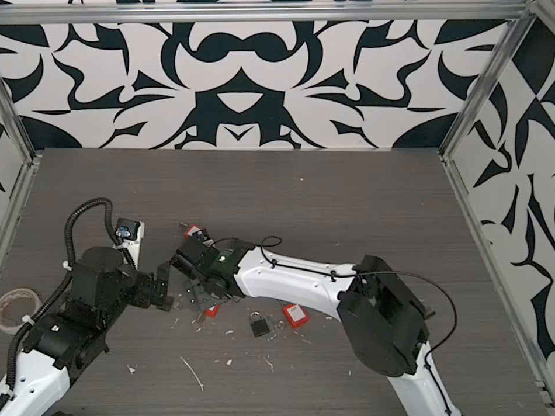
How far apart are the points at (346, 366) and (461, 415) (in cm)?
23.8
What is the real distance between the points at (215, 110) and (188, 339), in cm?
59.7
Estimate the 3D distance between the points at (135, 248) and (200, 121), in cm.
60.0
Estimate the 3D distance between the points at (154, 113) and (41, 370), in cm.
78.9
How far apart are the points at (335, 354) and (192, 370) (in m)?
0.284
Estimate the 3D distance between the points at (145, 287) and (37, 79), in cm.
68.3
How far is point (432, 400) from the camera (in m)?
0.595
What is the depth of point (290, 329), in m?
0.916
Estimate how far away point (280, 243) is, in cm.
79.8
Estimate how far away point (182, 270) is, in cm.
76.5
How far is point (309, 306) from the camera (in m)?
0.598
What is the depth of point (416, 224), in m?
1.118
